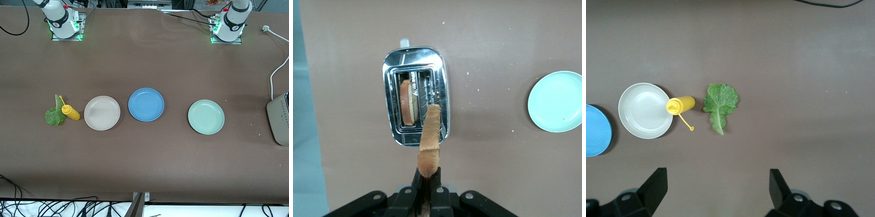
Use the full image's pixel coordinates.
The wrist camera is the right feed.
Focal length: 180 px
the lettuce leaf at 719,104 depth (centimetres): 59.0
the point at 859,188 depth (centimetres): 62.4
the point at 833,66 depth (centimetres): 57.1
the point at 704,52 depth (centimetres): 59.0
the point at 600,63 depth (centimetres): 61.8
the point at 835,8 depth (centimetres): 54.6
